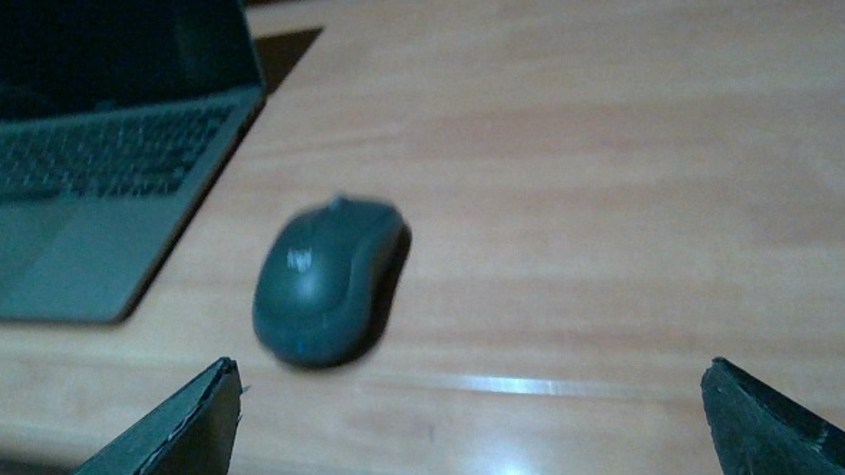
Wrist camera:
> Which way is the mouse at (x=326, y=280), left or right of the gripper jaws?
Left, no doubt.
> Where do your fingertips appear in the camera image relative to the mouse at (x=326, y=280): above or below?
In the camera image, the fingertips are below the mouse at (x=326, y=280).
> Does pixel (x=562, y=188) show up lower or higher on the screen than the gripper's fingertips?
Pixel (x=562, y=188) is higher in the frame.
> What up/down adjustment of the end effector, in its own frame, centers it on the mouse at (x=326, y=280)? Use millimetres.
Go 59 millimetres down.
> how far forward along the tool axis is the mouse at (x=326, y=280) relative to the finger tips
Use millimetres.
That'd be 124 millimetres.
